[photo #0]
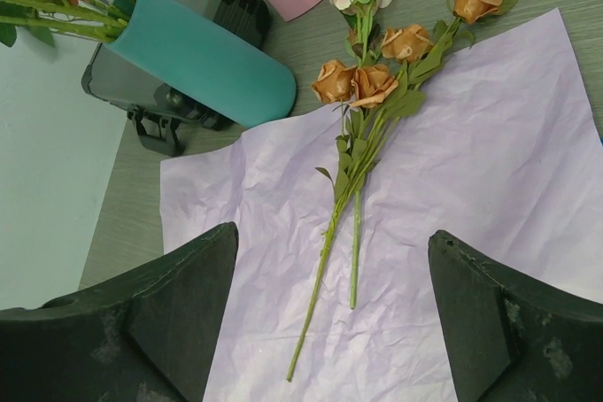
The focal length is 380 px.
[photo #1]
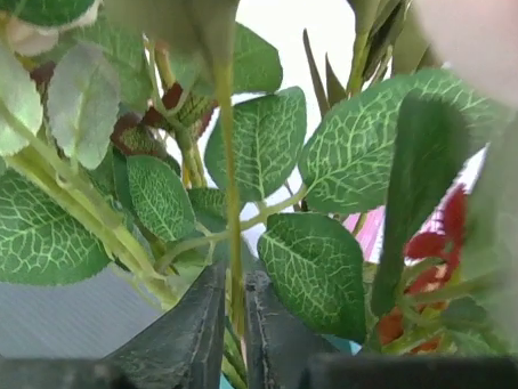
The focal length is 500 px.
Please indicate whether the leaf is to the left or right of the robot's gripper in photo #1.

left

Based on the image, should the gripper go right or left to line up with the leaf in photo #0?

left

